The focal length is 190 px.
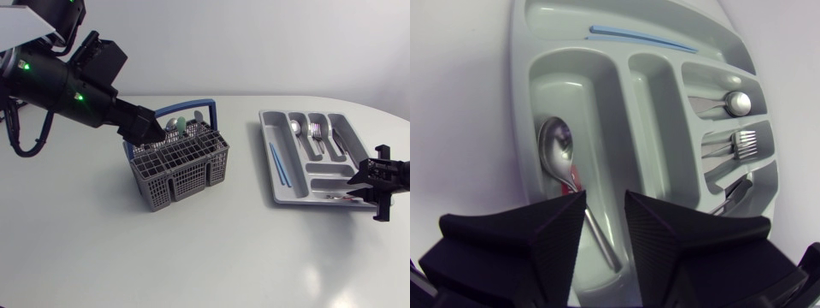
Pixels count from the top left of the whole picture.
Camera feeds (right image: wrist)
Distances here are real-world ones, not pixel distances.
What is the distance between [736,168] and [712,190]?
0.09m

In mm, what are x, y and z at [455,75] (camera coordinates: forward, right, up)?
(98, -117, 56)

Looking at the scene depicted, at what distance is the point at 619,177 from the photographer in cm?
13.6

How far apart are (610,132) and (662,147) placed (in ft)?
0.17

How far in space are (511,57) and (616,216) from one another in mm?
131

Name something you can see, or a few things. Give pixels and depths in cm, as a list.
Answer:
- spoon (557,145): 11.6 cm
- drawer organizer (519,129): 9.4 cm

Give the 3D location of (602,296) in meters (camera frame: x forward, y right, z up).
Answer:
(0.126, -0.009, -0.115)

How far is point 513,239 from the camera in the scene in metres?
0.04

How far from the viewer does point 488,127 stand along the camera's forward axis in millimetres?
111

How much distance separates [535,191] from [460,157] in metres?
0.06

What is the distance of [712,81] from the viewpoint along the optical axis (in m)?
0.21

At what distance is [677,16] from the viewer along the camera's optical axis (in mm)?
185

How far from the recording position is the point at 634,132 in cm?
12.0

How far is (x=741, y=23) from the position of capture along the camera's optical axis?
0.39 m

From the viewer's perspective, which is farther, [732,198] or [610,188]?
[732,198]

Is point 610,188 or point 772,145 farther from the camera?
point 772,145

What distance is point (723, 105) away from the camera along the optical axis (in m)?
0.24

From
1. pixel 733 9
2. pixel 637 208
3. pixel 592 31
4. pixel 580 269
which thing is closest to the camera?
pixel 637 208
